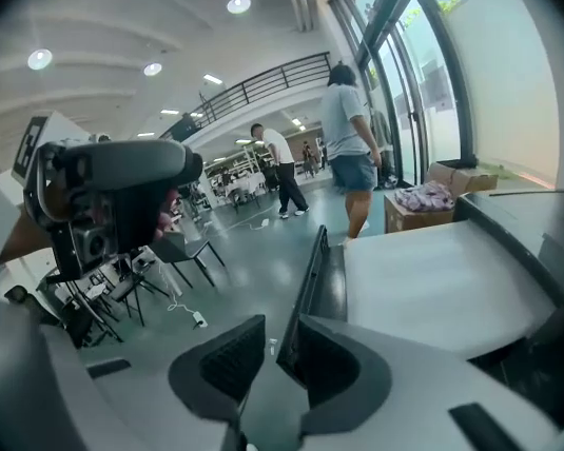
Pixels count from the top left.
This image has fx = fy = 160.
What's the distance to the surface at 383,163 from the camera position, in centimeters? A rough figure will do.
250

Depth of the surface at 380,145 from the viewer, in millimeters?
2396

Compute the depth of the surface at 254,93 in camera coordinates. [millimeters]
4064

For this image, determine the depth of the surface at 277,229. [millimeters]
2394

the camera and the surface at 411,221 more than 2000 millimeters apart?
no

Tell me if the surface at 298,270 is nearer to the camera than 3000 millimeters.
yes

